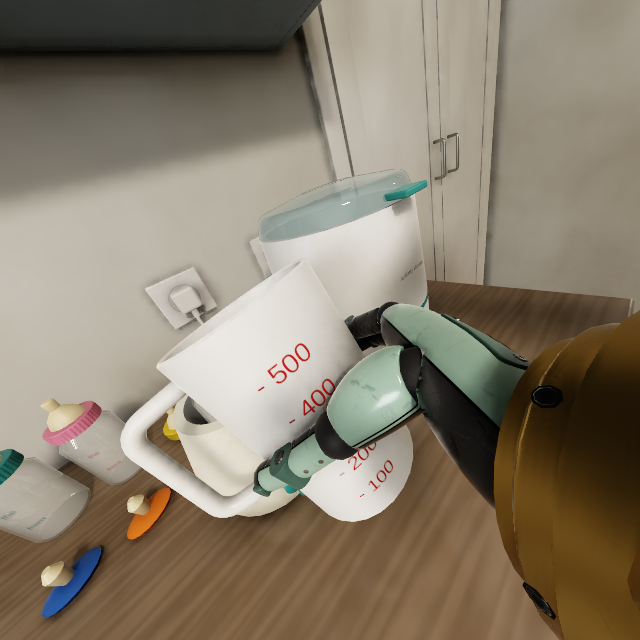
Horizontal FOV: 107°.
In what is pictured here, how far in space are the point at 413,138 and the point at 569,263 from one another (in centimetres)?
109.7

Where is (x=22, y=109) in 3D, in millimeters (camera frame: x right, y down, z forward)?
(-347, -246, 272)

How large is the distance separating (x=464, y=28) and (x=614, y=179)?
83.0 cm

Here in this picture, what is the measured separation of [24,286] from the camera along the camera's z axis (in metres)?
0.301

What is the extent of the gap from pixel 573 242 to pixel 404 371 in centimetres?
163.2

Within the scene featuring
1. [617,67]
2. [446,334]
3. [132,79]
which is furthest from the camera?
[617,67]

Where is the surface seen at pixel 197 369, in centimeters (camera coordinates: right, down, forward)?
(-4.6, 1.8, 8.7)

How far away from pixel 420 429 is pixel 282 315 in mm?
227

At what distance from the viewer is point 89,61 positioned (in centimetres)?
29.6

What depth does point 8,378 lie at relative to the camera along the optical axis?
12.18 inches

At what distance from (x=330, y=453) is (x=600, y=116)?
156.1cm

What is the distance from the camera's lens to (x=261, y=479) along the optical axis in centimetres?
10.4

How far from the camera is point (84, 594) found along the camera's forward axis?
0.213m

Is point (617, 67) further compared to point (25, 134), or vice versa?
point (617, 67)

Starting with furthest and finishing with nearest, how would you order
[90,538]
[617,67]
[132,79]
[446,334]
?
1. [617,67]
2. [132,79]
3. [90,538]
4. [446,334]

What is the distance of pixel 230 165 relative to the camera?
425 mm

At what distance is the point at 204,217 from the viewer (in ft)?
1.366

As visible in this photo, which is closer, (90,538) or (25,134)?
(90,538)

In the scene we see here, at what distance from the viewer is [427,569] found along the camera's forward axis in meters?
0.164

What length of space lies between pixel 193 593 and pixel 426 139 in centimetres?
110.1

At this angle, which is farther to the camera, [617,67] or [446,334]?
[617,67]

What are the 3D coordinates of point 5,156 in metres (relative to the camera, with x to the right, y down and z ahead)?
(-0.366, -0.190, 0.272)

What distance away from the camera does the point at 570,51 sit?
0.856m
